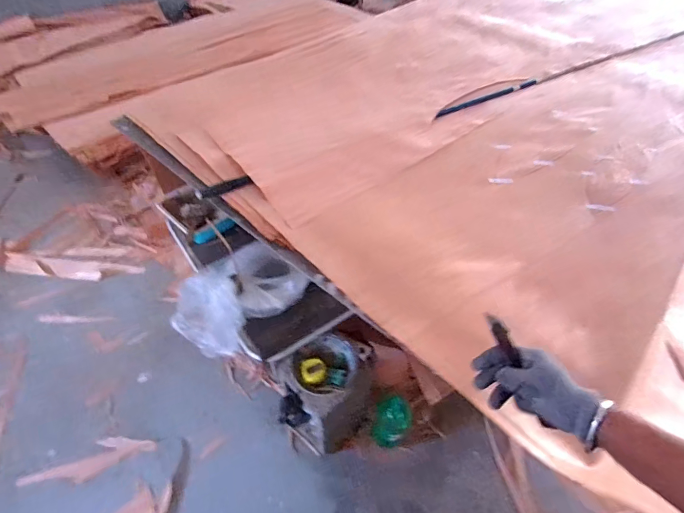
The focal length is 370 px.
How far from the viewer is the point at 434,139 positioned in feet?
3.175

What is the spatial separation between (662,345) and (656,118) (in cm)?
69.1

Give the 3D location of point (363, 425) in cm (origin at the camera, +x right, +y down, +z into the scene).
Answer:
(7.0, 55.8, 121.7)

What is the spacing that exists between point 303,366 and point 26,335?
1.323 m

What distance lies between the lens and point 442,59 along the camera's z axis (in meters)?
1.246

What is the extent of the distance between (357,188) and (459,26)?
1.051m

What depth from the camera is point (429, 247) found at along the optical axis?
729 millimetres

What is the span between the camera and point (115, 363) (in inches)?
55.16

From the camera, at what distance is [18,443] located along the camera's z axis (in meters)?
1.244

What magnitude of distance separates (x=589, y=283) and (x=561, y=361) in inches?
6.13

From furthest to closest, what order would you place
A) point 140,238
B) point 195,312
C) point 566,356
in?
point 140,238 → point 195,312 → point 566,356

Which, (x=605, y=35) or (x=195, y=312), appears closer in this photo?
(x=195, y=312)

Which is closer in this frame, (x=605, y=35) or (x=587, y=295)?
(x=587, y=295)

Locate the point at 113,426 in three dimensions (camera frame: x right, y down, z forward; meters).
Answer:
(-0.781, 0.581, 1.264)

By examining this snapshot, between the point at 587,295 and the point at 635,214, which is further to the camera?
the point at 635,214

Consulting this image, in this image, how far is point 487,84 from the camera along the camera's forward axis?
1.101 m

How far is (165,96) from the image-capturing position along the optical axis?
47.05 inches

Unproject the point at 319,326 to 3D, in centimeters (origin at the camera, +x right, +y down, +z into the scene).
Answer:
(-5.1, 16.0, 83.9)

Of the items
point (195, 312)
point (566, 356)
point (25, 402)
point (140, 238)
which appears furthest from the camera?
point (140, 238)

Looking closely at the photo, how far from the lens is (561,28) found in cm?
137.2

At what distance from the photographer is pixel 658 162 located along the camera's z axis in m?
0.886

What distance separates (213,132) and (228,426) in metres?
0.971

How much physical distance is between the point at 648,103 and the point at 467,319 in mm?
988
